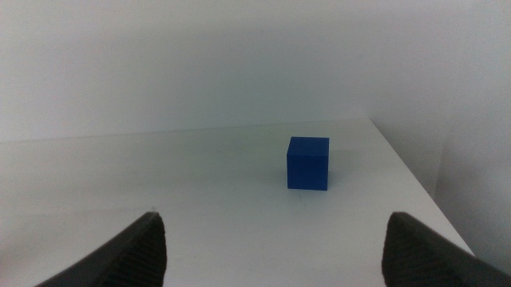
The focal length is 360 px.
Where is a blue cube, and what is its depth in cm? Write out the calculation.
Position in the image: (308, 163)
Edges: (307, 189), (308, 137)
Apparent size = sqrt((308 - 307)^2 + (189 - 137)^2) = 52 px
Physical size ≈ 6.8 cm
Depth = focal length * physical size / apparent size = 360 * 6.8 / 52 = 47.1 cm
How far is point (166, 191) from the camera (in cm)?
48.2
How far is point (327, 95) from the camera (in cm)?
63.5
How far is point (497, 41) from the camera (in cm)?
51.9
